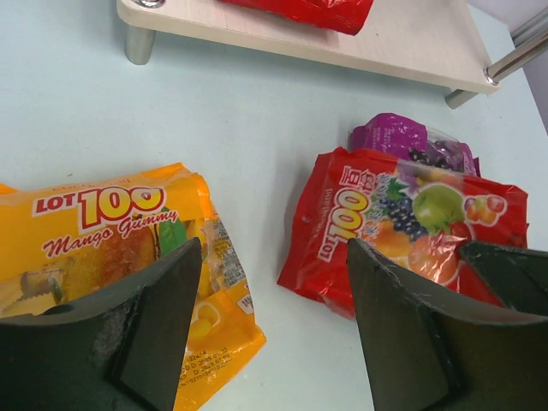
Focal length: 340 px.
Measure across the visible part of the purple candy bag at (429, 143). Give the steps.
Actual span ≈ 13.9 cm
Edges: (355, 128), (471, 152)
Span in the image = √((471 − 355)² + (152 − 128)²) = 118 px
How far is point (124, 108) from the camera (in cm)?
28.5
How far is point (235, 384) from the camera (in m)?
0.254
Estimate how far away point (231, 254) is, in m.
0.244
